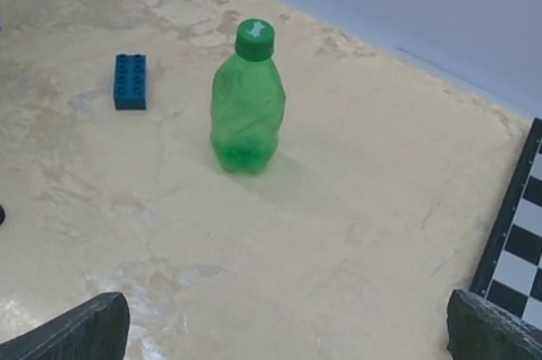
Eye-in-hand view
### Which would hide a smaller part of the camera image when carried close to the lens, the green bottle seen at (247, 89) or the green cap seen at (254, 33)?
the green cap

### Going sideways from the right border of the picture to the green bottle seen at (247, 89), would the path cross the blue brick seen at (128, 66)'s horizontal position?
no

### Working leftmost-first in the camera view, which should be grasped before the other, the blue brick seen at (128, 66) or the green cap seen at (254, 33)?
the blue brick

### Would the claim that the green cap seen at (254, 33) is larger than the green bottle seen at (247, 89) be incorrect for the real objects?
yes

